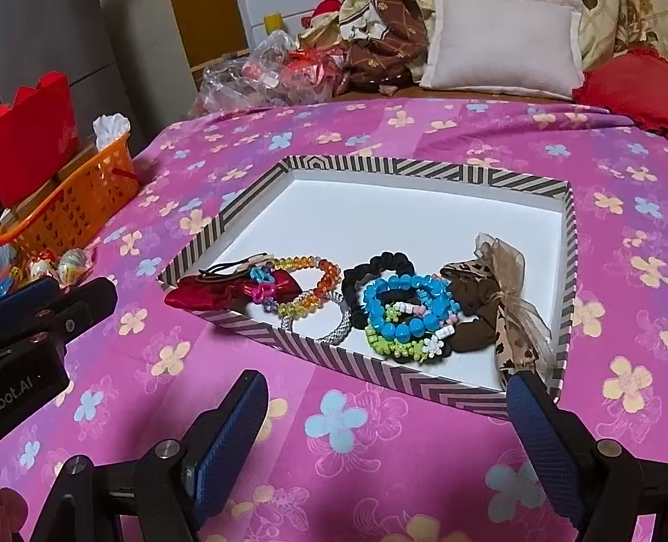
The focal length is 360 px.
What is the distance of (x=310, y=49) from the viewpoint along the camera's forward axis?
2.949 ft

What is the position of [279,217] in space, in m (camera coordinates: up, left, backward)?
(0.059, 0.061, -0.391)

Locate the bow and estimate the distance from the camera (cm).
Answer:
(507, 308), 19.4 cm

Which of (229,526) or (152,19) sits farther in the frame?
(152,19)

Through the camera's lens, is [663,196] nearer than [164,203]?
Yes

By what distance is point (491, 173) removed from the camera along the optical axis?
1.024 feet

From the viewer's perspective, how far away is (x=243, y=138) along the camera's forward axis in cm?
66.6

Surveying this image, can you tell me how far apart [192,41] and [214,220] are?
4.316 feet

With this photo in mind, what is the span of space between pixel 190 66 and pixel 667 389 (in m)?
1.710

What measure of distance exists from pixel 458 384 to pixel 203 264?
27.6 centimetres

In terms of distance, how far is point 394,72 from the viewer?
31.04 inches

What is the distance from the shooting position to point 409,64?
2.568 feet

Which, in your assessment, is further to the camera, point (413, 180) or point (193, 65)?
point (193, 65)

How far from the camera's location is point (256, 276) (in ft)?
0.934

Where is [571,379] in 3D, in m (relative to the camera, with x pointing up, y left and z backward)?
(-0.069, -0.149, -0.182)

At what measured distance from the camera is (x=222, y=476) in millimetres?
77

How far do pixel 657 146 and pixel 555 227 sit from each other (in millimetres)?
358
